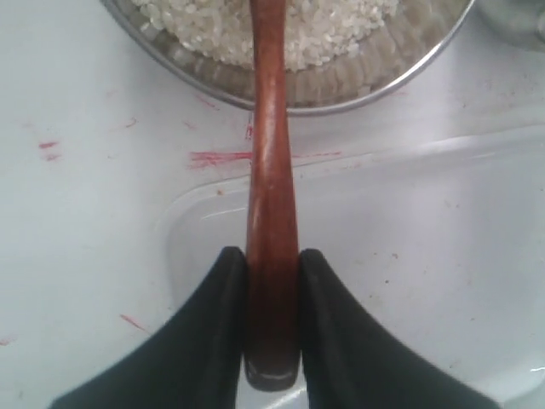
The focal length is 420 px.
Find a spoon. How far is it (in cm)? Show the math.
Pixel: (271, 347)
Edge pixels: (249, 195), (294, 195)
Size in the image = 294 - 249 = 45 px
Real size ≈ 1.2 cm
Distance = focal length × real size / size in the image = 420 × 1.2 / 45 = 11.2 cm
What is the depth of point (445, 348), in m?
0.272
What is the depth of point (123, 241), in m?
0.196
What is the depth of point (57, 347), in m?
0.196
